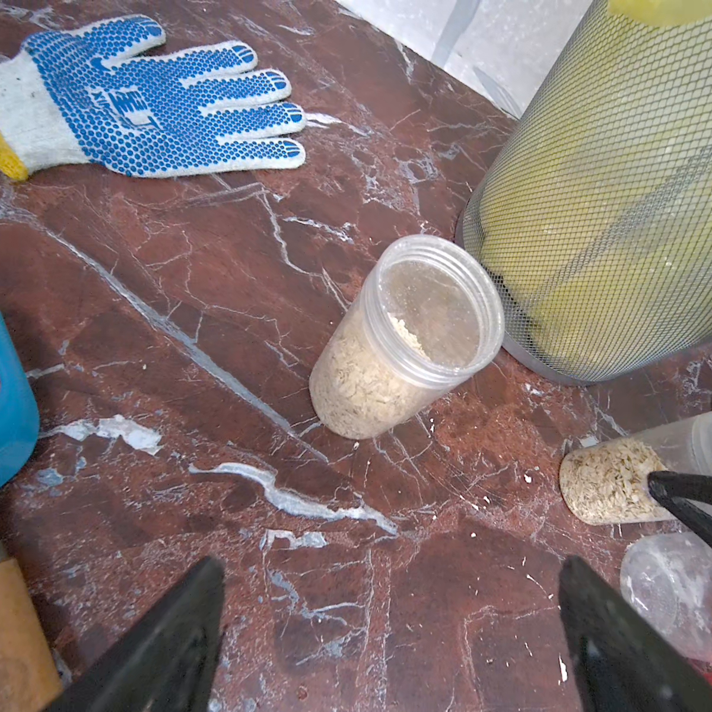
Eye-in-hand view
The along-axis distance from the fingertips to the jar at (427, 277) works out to 4.7 in.
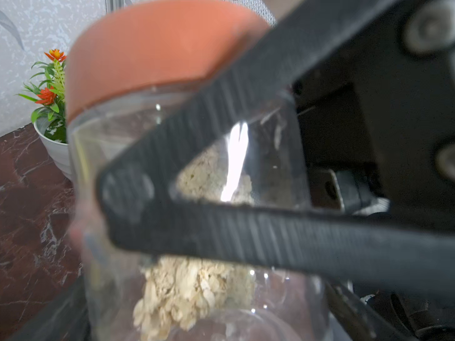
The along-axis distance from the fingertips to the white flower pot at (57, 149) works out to 8.6 in.
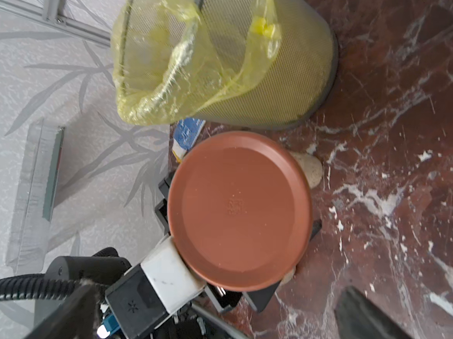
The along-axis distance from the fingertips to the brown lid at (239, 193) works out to 2.2 in.
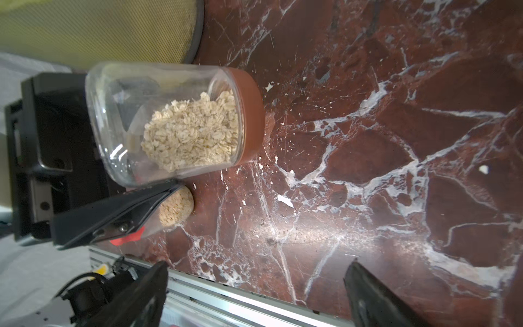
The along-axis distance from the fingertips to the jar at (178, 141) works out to 2.3 in.
